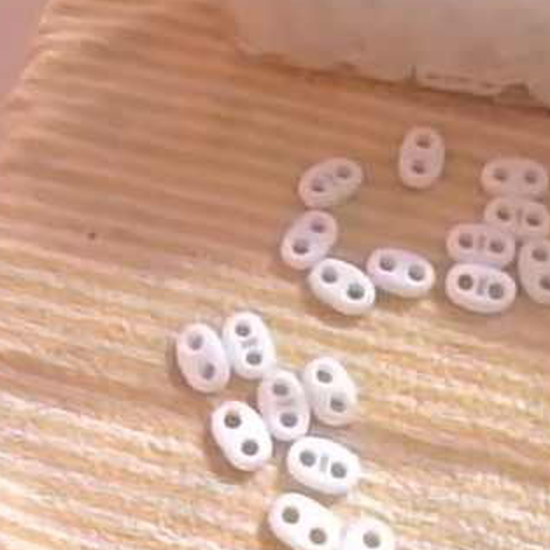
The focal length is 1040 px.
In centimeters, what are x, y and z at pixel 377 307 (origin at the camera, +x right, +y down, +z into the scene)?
(3.4, 1.1, 34.4)

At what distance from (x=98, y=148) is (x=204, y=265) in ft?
0.19

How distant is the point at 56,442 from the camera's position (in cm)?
32.6

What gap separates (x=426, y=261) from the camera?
1.142ft

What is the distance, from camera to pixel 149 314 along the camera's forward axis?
0.35m

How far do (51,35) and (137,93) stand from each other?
0.135 feet

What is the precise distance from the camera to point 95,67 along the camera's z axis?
377 mm

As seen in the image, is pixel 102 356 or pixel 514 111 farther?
pixel 514 111

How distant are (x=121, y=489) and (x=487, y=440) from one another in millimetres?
115

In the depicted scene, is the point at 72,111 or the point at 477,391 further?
the point at 72,111

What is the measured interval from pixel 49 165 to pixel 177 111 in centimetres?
5.0

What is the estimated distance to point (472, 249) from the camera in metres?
0.35

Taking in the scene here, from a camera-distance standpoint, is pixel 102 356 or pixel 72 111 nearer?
pixel 102 356

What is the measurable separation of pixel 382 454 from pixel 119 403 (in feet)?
0.28

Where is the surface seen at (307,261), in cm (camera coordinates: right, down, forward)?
(1.1, -0.4, 34.6)

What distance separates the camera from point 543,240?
350 millimetres

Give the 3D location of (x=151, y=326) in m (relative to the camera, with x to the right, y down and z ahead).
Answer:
(-0.041, 0.017, 0.343)

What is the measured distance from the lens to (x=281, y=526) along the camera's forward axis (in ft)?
1.03

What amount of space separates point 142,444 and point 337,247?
0.298ft

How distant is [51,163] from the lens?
364 mm

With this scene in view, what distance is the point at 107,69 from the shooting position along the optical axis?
0.38m
